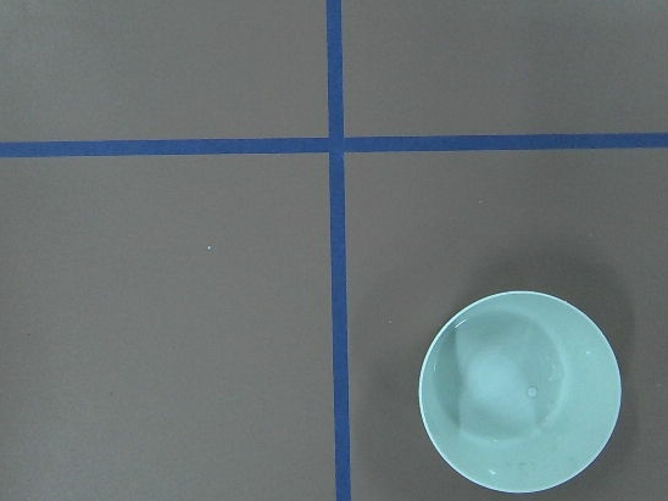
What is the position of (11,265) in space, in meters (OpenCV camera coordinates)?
(-0.219, 0.010, 0.384)

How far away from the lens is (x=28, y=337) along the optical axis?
0.38 meters

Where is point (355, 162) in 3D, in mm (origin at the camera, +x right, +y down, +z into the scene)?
(14, -59, 383)

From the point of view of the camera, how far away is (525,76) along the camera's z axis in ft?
1.25

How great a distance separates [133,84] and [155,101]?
0.74 inches

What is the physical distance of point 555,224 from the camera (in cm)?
38.3

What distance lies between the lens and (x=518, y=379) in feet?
1.25

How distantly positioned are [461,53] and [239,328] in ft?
0.78

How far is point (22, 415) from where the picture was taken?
0.38 metres

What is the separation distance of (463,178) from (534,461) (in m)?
0.19

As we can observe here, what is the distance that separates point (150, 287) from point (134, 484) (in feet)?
0.45

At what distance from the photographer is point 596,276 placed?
383 mm

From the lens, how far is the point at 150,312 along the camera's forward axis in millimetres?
383

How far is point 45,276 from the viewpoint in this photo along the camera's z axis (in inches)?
15.11

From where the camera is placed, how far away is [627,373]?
1.258 feet

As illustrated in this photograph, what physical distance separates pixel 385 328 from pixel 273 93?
17.6 centimetres

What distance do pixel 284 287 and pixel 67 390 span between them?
0.16 metres

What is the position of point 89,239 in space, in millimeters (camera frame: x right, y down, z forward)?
(-166, -7, 384)
